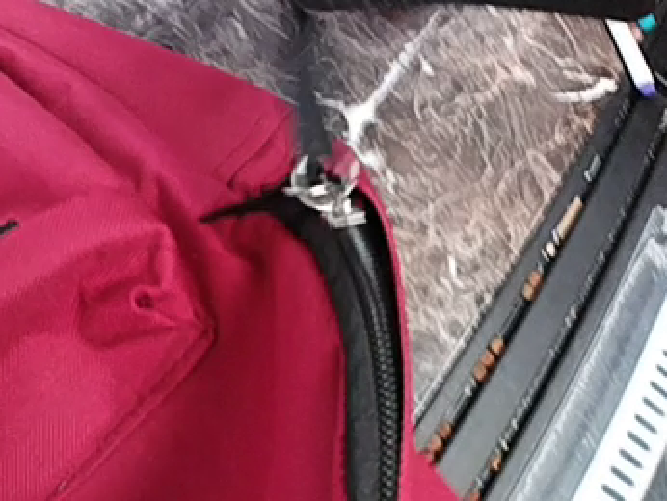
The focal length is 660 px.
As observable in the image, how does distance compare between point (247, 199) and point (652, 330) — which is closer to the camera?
point (247, 199)

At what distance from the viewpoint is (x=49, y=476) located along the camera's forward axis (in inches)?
6.06

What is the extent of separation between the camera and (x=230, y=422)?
0.517 ft

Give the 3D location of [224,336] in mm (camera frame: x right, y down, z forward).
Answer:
(-30, 23, 177)

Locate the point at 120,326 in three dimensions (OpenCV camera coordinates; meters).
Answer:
(-0.057, 0.020, 0.169)

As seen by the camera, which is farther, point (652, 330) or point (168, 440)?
point (652, 330)

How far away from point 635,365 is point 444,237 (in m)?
0.13

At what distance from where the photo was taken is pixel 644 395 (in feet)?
1.06

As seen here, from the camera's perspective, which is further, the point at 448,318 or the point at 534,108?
the point at 534,108

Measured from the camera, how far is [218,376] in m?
0.17

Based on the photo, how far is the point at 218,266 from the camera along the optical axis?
7.79 inches

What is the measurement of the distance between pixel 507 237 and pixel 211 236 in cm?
19.4

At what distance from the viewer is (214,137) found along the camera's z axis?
21.7 centimetres

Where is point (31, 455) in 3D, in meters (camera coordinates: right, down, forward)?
(-0.078, 0.052, 0.153)

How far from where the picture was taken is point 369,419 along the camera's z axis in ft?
0.34

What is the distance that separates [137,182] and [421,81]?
0.21 metres

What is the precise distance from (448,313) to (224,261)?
154 millimetres

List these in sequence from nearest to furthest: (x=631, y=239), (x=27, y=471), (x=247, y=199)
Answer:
(x=27, y=471) < (x=247, y=199) < (x=631, y=239)

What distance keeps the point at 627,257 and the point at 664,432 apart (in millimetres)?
102

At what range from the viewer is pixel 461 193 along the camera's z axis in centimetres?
34.5

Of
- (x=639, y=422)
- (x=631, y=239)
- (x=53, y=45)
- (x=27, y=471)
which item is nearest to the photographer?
(x=27, y=471)

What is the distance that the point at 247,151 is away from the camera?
216 millimetres

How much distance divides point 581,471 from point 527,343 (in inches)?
2.79
